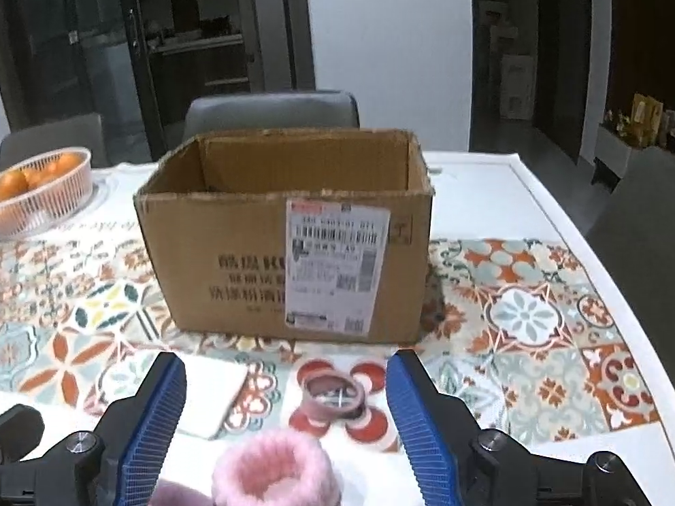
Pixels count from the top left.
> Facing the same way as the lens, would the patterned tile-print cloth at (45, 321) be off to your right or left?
Left
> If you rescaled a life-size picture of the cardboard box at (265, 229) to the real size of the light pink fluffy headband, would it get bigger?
No
